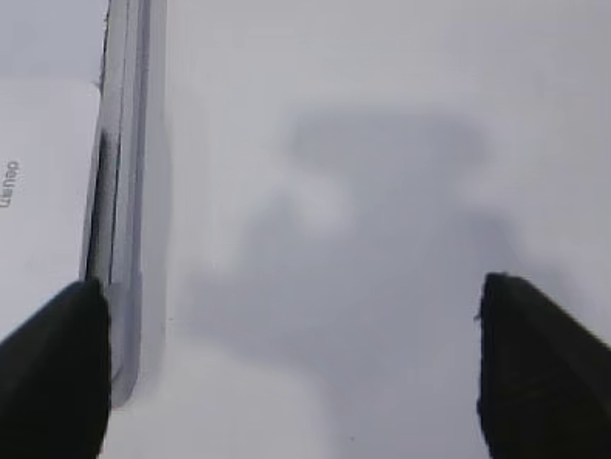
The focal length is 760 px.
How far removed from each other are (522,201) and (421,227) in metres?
0.054

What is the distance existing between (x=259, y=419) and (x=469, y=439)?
0.272ft

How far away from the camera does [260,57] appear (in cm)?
40.7

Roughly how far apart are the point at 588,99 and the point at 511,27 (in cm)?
6.4

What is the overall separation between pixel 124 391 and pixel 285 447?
6.7cm

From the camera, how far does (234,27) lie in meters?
0.419

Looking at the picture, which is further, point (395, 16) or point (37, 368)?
point (395, 16)

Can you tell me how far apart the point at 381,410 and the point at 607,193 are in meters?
0.163

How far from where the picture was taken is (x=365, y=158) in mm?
377

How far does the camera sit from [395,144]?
0.383 meters

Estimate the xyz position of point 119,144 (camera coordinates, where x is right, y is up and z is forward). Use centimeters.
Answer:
(-8.9, 4.1, 36.2)

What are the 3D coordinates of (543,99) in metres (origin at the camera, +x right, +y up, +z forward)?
(0.129, 0.070, 0.408)

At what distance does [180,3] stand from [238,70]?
62mm

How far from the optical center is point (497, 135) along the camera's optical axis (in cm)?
39.1

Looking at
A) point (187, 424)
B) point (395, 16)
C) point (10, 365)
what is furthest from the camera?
point (395, 16)

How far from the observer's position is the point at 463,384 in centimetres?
31.9

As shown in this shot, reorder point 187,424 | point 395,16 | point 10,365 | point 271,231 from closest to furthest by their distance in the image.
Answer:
point 10,365 → point 187,424 → point 271,231 → point 395,16

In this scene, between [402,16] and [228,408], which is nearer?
[228,408]

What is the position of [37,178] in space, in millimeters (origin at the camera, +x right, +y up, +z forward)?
(-106, 20, 301)

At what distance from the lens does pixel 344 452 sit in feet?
0.987

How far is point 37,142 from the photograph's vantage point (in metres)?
0.311

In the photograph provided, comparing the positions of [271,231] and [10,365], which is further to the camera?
[271,231]

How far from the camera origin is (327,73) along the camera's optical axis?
40.6 centimetres
